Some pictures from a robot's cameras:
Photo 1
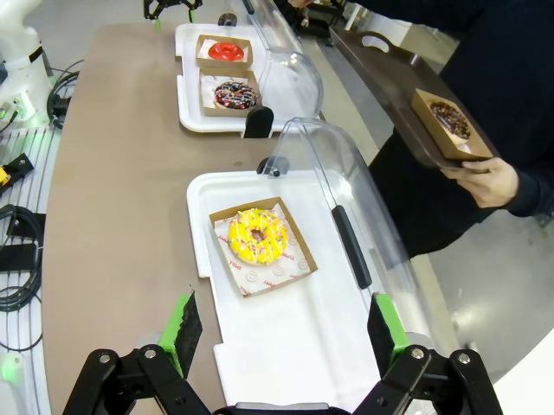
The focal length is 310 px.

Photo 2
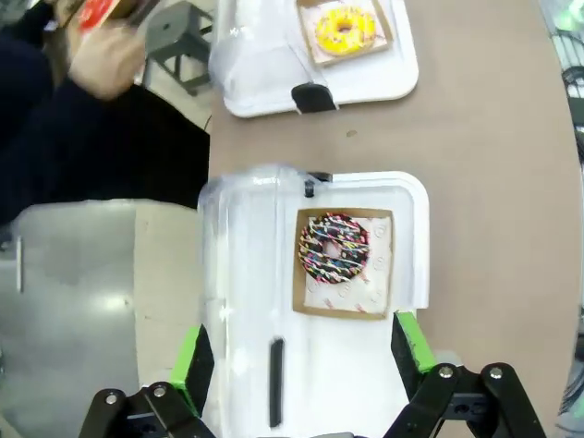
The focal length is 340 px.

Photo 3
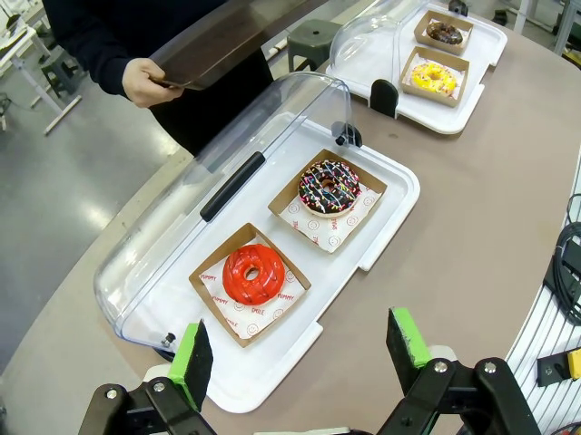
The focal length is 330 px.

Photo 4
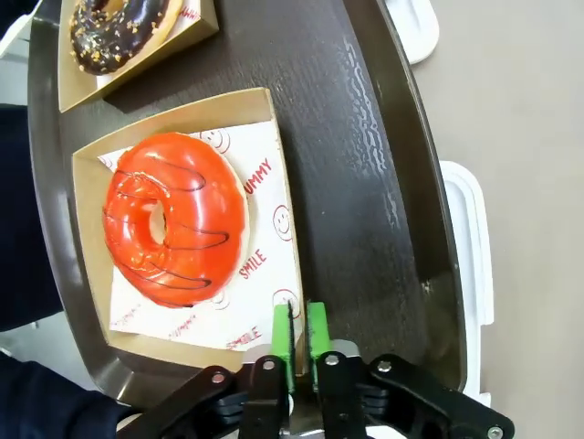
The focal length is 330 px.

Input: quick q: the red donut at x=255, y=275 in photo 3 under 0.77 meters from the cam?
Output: yes
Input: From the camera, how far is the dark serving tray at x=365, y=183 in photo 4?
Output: 0.162 meters
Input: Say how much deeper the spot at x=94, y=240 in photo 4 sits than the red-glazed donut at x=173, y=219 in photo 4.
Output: 0.060 meters
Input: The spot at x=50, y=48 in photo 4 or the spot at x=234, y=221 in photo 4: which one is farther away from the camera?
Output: the spot at x=50, y=48 in photo 4
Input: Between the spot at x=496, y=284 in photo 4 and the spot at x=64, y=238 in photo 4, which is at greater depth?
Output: the spot at x=496, y=284 in photo 4
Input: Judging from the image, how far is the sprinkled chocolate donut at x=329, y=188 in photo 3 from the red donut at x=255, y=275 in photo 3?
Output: 0.172 meters
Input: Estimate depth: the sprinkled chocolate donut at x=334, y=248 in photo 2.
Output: 0.434 meters
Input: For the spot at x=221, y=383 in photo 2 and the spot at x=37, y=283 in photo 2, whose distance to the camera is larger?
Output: the spot at x=37, y=283 in photo 2
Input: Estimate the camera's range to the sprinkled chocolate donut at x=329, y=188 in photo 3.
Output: 0.498 meters
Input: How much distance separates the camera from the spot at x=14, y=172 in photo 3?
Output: 2.286 meters
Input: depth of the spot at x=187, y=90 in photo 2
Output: 1.618 meters
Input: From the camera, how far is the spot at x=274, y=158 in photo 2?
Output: 0.509 meters
